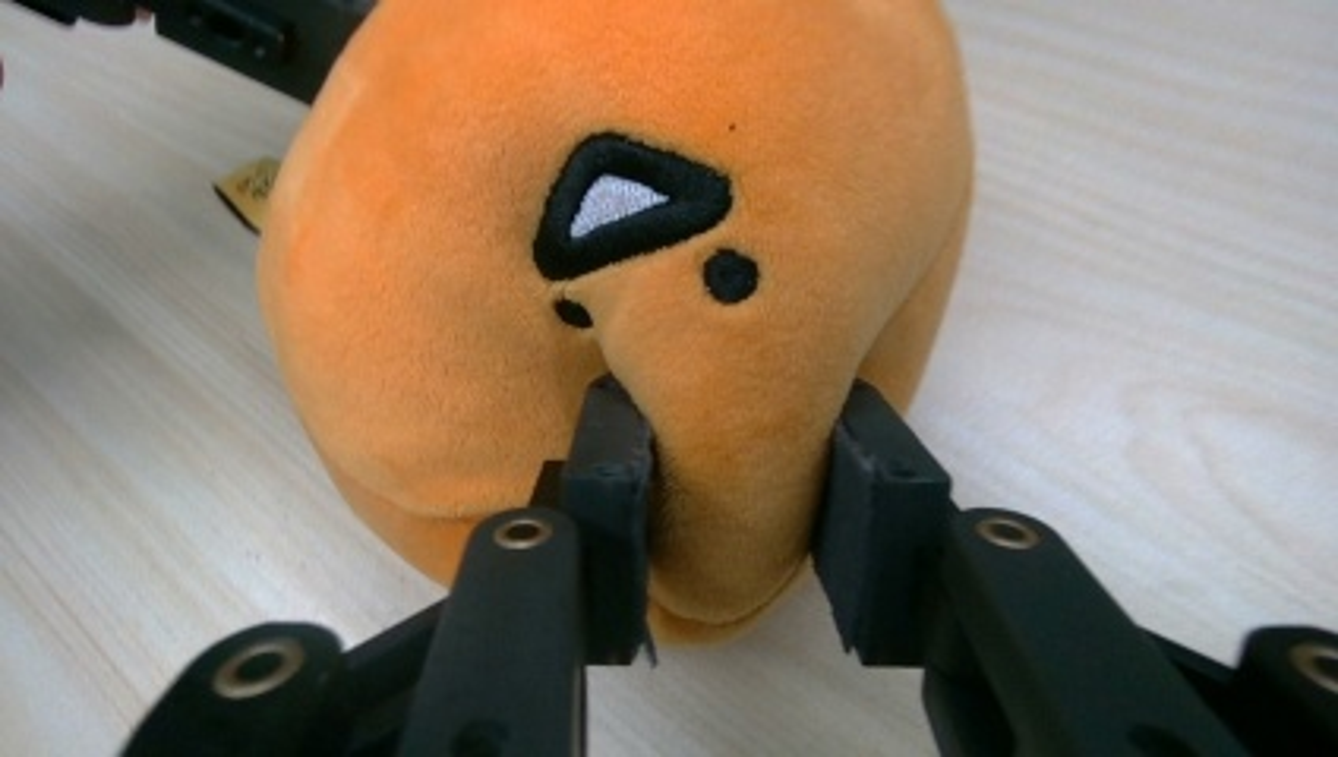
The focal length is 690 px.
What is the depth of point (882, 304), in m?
0.082
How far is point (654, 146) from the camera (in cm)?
7.3
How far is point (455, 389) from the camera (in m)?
0.082
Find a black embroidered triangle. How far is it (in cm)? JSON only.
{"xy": [680, 200], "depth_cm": 7.5}
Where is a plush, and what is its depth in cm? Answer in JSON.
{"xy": [632, 190], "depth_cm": 7.5}
